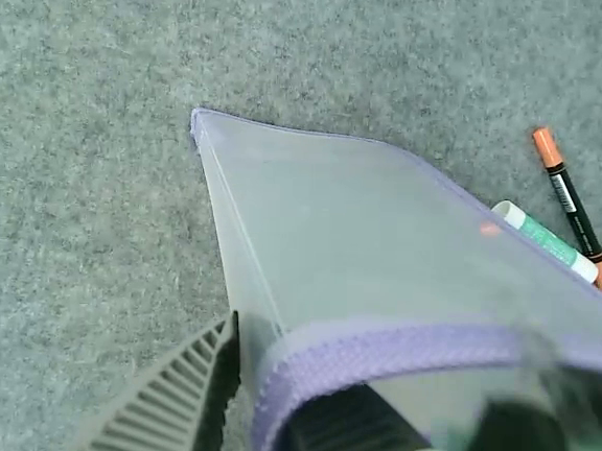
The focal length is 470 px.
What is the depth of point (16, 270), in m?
0.25
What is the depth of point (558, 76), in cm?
32.2
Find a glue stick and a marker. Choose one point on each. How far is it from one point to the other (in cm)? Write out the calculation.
Glue stick: pixel (548, 240), depth ~ 30.4 cm
Marker: pixel (568, 198), depth ~ 31.8 cm
Offset in the image plane ~ 3.5 cm
Depth offset = 31.8 - 30.4 = 1.4 cm
Distance = sqrt(offset in the image plane**2 + depth offset**2) = sqrt(3.5**2 + 1.4**2) = 3.8 cm
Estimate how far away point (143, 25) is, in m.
0.26
